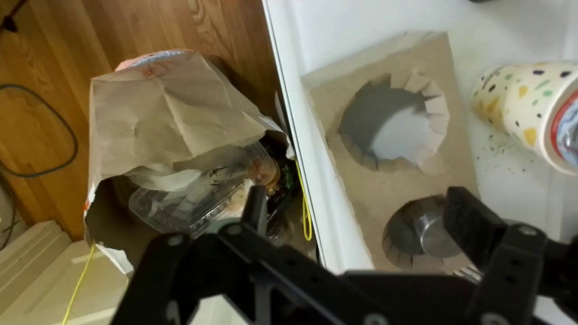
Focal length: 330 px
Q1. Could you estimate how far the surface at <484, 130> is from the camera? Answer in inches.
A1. 13.6 inches

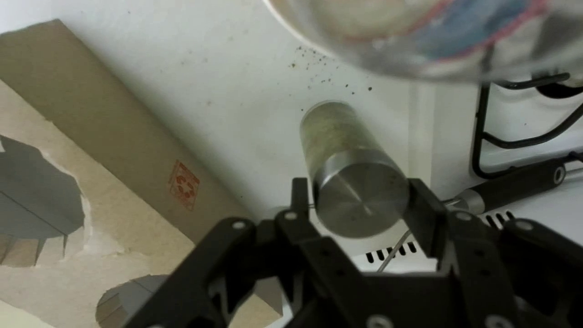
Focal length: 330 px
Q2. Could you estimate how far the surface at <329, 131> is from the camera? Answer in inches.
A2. 7.4 inches

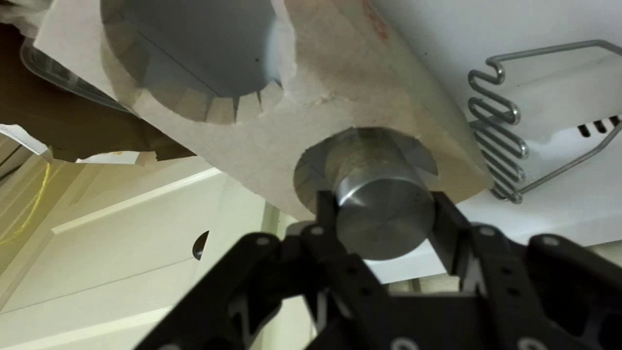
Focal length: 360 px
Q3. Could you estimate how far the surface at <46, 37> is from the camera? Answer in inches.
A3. 6.2 inches

